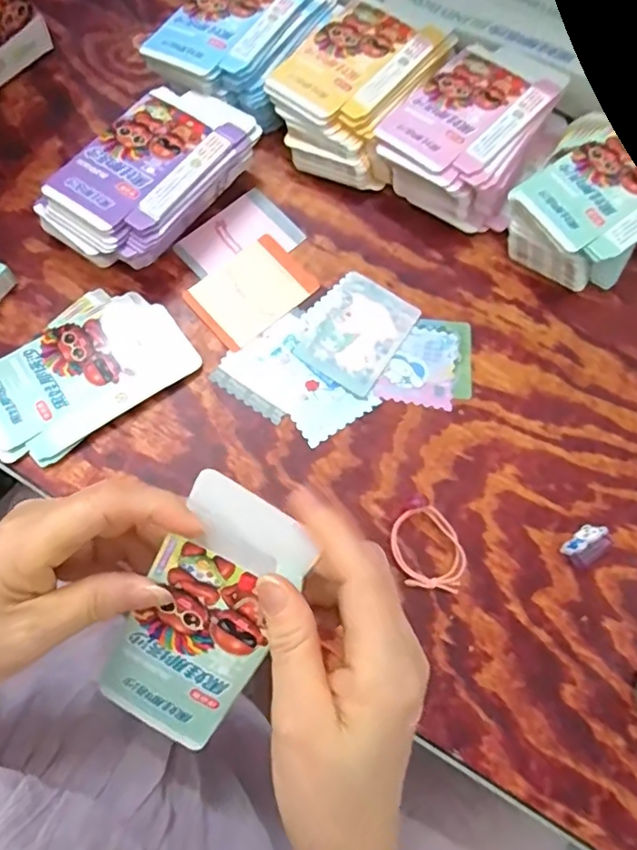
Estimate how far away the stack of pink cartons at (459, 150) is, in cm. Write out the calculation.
Edges: (503, 48), (433, 215)
Physical size ≈ 14.7 cm
Size in pixels = √((503 - 433)² + (215 - 48)²) = 181 px
Focal length ≈ 570 px
Distance from the camera = focal length · physical size / size in pixels = 570 · 14.7 / 181 = 46.3 cm
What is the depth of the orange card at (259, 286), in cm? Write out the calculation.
Edges: (206, 325), (294, 259)
Physical size ≈ 8.5 cm
Size in pixels = √((294 - 206)² + (325 - 259)²) = 110 px
Distance from the camera = focal length · physical size / size in pixels = 570 · 8.5 / 110 = 44.0 cm
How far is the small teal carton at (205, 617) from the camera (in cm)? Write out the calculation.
Edges: (267, 502), (148, 727)
Physical size ≈ 12.1 cm
Size in pixels = √((267 - 148)² + (727 - 502)²) = 255 px
Distance from the camera = focal length · physical size / size in pixels = 570 · 12.1 / 255 = 27.0 cm
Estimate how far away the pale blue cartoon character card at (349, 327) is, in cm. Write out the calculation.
Edges: (381, 286), (322, 376)
Physical size ≈ 8.2 cm
Size in pixels = √((381 - 322)² + (376 - 286)²) = 108 px
Distance from the camera = focal length · physical size / size in pixels = 570 · 8.2 / 108 = 43.3 cm
